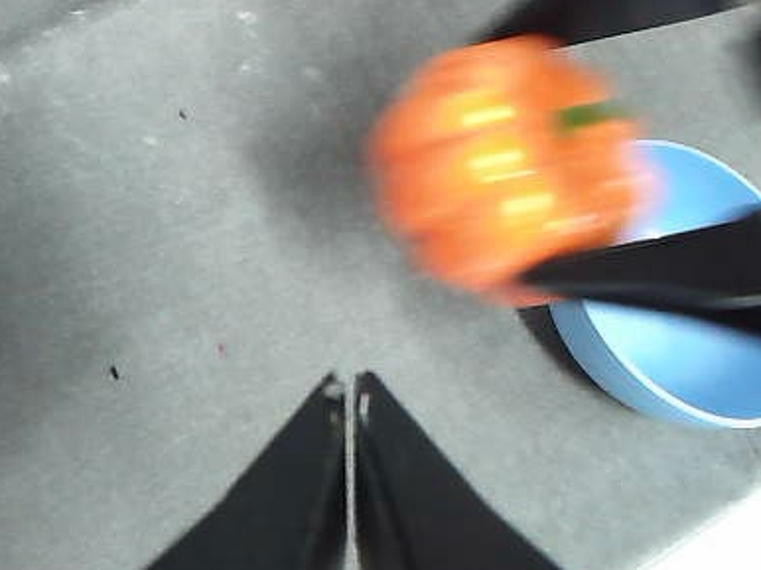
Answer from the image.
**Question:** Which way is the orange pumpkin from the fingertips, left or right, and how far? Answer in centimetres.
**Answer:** 3.9 centimetres to the right, approximately.

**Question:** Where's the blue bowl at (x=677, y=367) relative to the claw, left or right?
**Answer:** Should be right.

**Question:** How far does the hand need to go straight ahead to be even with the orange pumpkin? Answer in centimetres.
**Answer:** 11.3 centimetres along the approach axis.

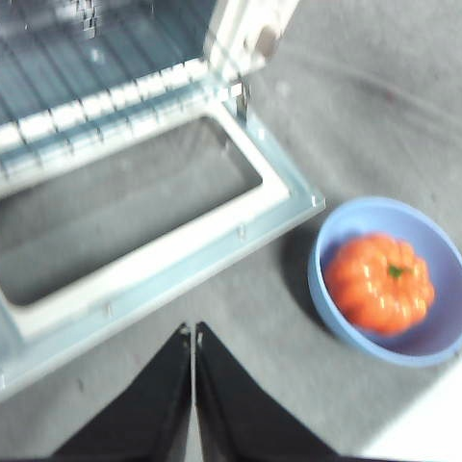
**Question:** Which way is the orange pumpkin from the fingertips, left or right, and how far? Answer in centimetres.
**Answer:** 14.0 centimetres to the right, approximately.

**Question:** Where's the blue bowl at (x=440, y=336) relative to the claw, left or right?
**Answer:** Should be right.

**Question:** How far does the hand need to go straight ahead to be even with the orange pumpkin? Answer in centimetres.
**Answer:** 19.6 centimetres along the approach axis.

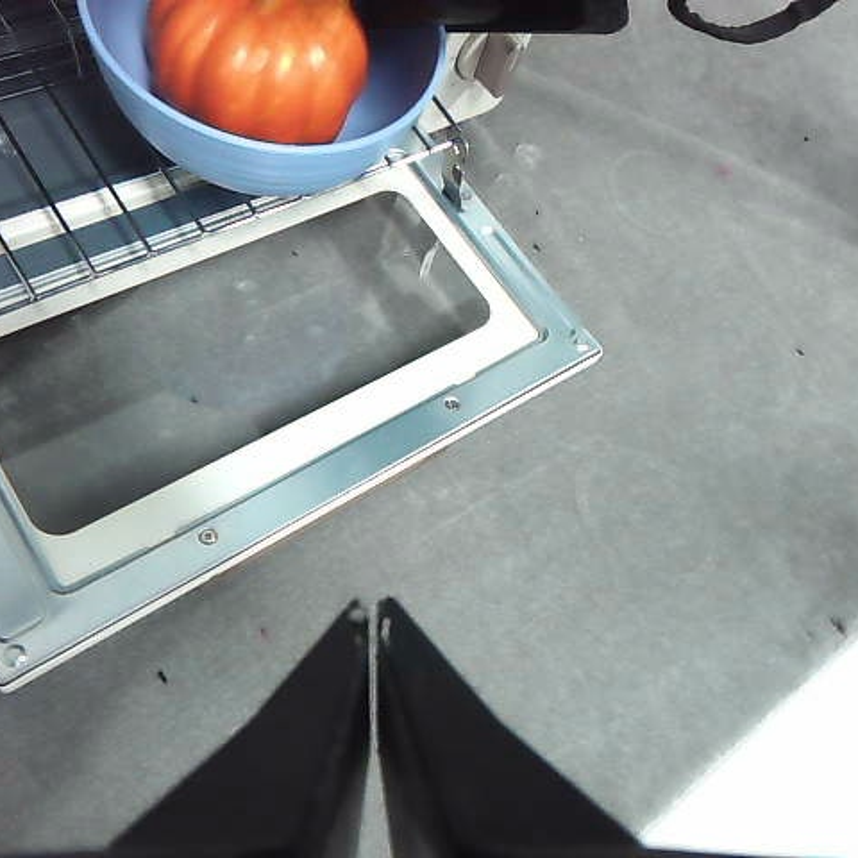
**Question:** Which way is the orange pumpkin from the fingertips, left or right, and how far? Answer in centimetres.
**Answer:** 3.8 centimetres to the left, approximately.

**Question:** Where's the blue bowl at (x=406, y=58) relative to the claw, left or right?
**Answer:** Should be right.

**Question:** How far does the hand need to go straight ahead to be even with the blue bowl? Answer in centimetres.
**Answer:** 25.4 centimetres along the approach axis.

